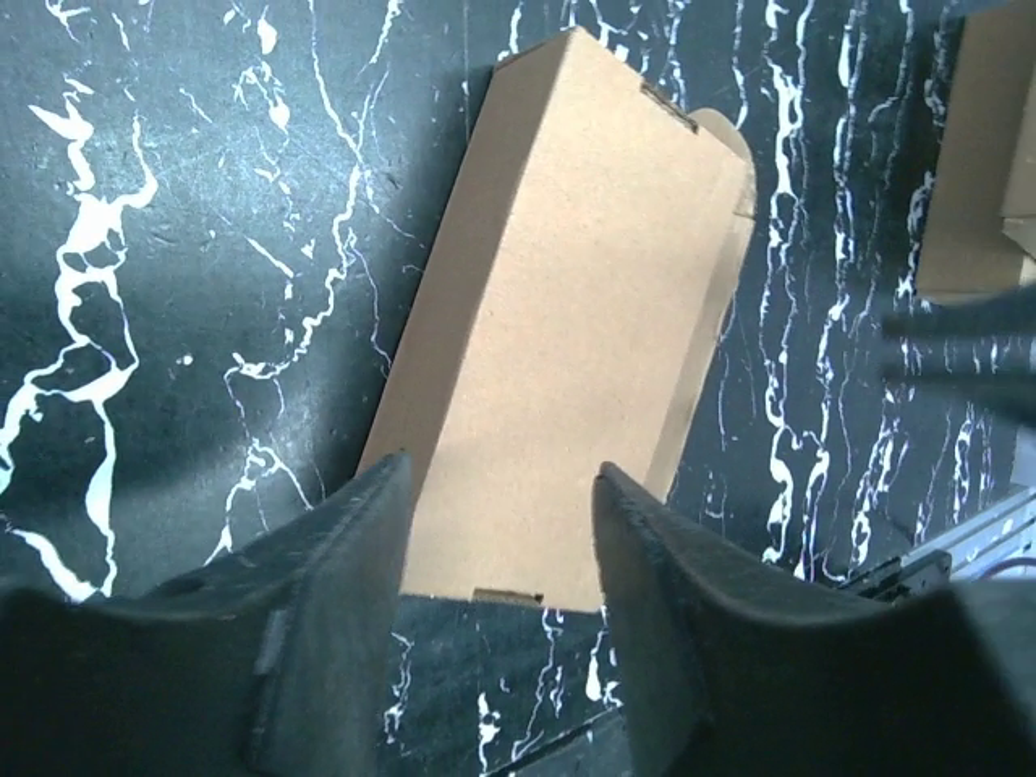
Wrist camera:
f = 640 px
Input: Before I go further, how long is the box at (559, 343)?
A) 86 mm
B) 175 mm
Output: B)
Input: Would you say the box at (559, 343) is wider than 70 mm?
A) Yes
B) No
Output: A)
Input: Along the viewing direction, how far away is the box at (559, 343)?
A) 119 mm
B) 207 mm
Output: B)
